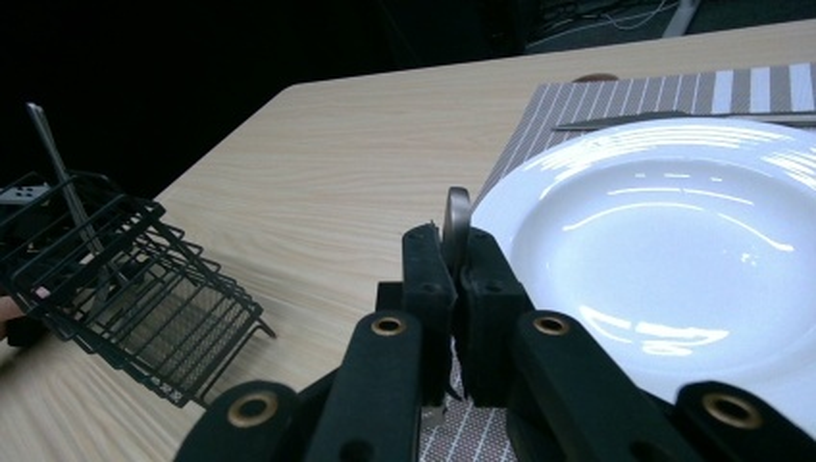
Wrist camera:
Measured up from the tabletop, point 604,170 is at 0.026m.
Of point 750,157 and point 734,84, point 734,84 is lower.
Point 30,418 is 0.000m above the tabletop.
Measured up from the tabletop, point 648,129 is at 0.036m.
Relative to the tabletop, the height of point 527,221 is 0.027m.
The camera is 0.219m above the tabletop.
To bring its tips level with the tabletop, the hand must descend 0.141m.
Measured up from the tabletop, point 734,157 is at 0.027m.
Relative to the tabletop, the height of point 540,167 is 0.035m.
